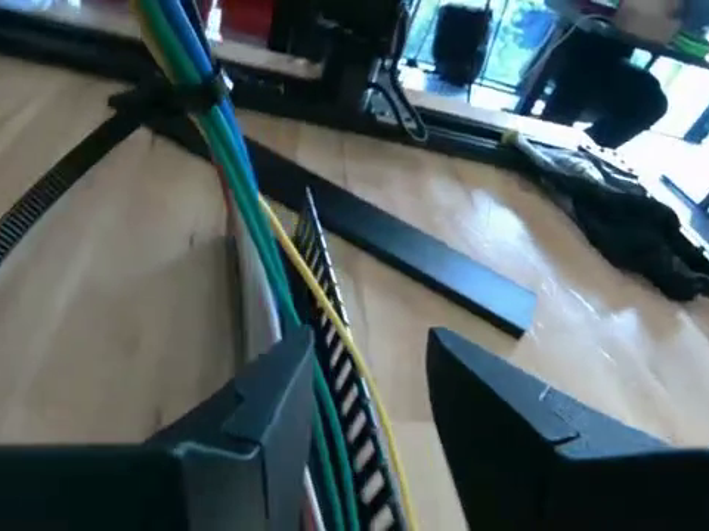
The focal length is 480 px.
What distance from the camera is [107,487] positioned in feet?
0.109

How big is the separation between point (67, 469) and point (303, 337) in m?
0.065

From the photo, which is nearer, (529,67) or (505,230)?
(505,230)

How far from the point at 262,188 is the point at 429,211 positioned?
15.2cm

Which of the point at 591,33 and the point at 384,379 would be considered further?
the point at 591,33

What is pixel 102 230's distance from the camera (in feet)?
0.978

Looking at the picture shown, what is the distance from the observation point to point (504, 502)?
72 millimetres

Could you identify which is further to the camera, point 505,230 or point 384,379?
point 505,230

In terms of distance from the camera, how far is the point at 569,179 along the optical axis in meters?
0.515

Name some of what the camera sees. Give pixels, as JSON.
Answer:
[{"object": "cables", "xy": [244, 193]}]

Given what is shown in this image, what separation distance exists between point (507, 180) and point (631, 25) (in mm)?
1944

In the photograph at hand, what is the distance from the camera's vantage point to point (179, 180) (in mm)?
360

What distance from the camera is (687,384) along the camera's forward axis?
36.3 centimetres

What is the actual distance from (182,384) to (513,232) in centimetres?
32.9

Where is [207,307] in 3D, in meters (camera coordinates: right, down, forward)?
(-0.087, 0.025, 0.280)

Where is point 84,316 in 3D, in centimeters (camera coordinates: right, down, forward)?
(-14.5, 2.7, 24.9)

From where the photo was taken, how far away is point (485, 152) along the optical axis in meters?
0.542

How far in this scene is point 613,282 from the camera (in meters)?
0.438
